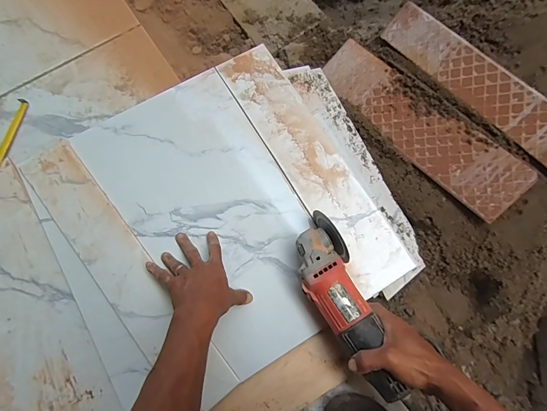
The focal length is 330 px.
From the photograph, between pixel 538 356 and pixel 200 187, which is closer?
pixel 200 187

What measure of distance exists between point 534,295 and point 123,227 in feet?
2.598

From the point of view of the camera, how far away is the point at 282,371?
50.6 cm

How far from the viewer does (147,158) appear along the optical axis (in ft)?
1.907

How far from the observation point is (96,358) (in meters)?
0.510

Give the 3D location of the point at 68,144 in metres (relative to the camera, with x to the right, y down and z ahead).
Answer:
(-0.363, -0.107, 0.575)

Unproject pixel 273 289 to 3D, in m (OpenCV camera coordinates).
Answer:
(0.000, 0.136, 0.532)

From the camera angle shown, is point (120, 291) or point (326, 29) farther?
point (326, 29)

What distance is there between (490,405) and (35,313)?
0.644 meters

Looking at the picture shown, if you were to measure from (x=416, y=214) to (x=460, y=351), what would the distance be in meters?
0.282

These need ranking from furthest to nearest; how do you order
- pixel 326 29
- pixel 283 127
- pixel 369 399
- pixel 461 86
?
1. pixel 326 29
2. pixel 461 86
3. pixel 283 127
4. pixel 369 399

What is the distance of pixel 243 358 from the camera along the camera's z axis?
504mm

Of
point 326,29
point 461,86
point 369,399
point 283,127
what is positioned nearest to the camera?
point 369,399

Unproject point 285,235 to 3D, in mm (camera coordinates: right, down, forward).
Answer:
(20, 50, 549)

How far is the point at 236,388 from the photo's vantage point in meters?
0.494

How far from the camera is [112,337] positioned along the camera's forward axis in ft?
1.653

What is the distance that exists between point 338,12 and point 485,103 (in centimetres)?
57.4

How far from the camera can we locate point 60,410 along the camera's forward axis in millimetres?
496

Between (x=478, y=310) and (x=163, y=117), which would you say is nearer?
(x=163, y=117)

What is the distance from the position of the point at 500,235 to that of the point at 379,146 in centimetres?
29.7

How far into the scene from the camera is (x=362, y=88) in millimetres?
770

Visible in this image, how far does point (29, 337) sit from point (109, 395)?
0.163 meters

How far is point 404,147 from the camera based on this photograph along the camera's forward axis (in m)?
0.721
